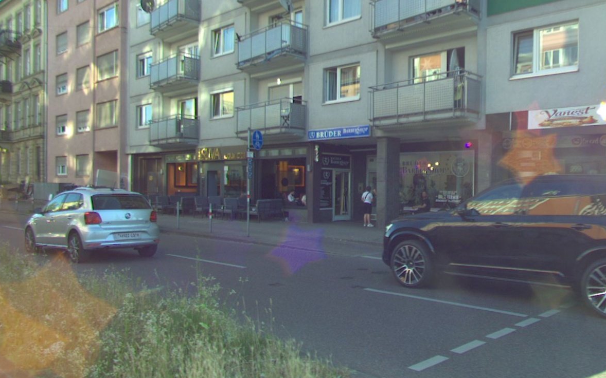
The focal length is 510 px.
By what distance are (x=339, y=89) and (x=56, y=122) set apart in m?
28.3

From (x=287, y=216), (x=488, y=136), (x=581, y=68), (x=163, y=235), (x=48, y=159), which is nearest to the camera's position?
(x=163, y=235)

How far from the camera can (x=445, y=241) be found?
779cm

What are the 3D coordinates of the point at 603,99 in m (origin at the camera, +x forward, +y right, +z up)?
(11.97, 7.41, 2.16)

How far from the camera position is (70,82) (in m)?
37.3

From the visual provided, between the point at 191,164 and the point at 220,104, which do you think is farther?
the point at 191,164

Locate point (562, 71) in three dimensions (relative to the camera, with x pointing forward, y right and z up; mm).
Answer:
(12725, 6744, 2973)

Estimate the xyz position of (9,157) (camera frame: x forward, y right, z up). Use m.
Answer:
(48.12, -25.71, 2.71)

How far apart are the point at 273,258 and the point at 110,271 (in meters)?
3.42

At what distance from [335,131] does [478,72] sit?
571cm

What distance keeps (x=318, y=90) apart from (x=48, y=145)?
2860cm

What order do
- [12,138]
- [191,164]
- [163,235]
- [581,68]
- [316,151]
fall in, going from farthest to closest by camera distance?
1. [12,138]
2. [191,164]
3. [316,151]
4. [581,68]
5. [163,235]

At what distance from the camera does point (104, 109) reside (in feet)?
108

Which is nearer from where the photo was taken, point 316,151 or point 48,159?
point 316,151

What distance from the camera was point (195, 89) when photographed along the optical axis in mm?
25666

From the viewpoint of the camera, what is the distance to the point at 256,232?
17.1 meters

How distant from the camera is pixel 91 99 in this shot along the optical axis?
33.6m

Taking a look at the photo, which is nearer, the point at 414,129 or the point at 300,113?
the point at 414,129

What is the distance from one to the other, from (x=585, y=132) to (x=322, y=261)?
30.6 feet

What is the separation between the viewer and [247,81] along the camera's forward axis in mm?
22515

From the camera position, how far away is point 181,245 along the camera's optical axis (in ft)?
47.6

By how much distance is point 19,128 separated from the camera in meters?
46.3

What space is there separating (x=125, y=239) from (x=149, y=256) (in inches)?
51.9
